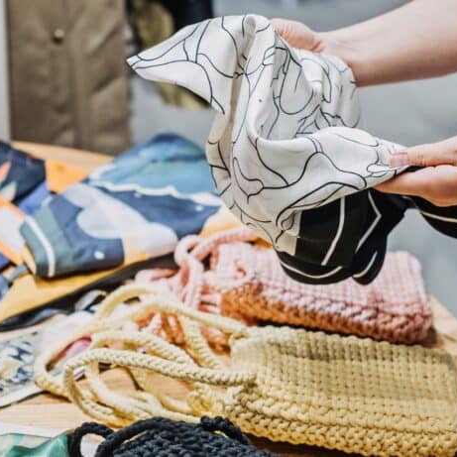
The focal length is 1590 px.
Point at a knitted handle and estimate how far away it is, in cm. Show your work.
Pixel: (142, 362)
Opposite edges: (35, 372), (252, 374)
Span in the image = √((252 - 35)² + (374 - 372)²) = 217 px
Physical span ≈ 24.8 cm
Distance = focal length · physical span / span in the image = 1590 · 24.8 / 217 = 181.7 cm
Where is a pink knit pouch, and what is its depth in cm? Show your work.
Pixel: (292, 299)
Opposite edges: (140, 274), (430, 312)
Span in the image = √((430 - 140)² + (312 - 274)²) = 292 px
Physical span ≈ 35.5 cm
Distance = focal length · physical span / span in the image = 1590 · 35.5 / 292 = 193.3 cm
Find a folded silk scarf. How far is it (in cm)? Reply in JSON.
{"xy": [299, 150], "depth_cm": 165.1}
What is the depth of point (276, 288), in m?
1.914
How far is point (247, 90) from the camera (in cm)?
167.1
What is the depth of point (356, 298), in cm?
192.3
